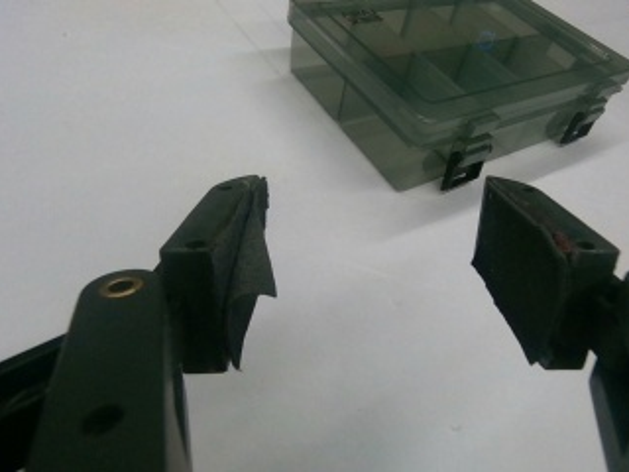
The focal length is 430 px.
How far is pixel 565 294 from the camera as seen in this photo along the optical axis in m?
0.077

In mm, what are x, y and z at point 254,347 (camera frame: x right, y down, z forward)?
(-29, 54, 210)

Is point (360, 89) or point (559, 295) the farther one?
point (360, 89)

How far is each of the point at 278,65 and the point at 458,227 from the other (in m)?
0.196

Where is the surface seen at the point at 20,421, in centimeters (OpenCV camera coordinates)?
(-4.5, 2.8, 6.9)

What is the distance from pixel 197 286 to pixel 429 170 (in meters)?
0.236

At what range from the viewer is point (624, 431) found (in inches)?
2.58

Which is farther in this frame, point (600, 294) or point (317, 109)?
point (317, 109)

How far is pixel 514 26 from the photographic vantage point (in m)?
0.375

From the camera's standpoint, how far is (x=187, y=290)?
8.1 centimetres

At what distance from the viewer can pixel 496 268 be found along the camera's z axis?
0.336ft

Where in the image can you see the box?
(455, 83)

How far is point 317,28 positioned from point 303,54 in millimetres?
31

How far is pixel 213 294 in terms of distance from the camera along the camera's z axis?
0.266 ft

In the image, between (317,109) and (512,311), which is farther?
(317,109)

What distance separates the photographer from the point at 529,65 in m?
0.375

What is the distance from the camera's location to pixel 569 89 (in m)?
0.299

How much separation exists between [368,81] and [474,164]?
9.3 cm
